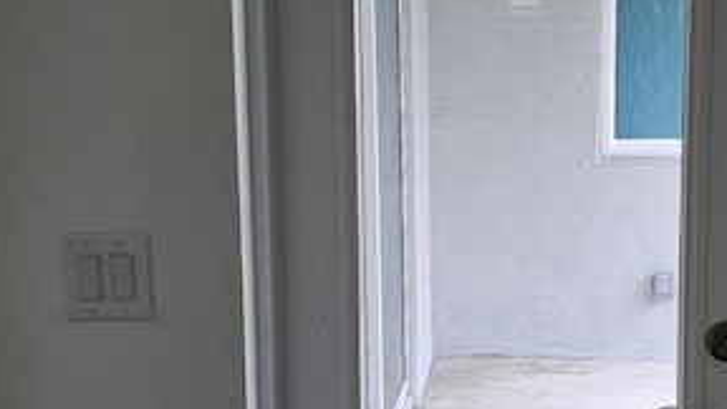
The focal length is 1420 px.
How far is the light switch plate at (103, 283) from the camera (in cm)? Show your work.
Endpoints: (64, 277), (153, 277)
True size ~ 12.4 cm
Size in the image = 153 - 64 = 89 px
Distance = focal length * true size / size in the image = 1420 * 12.4 / 89 = 197.8 cm
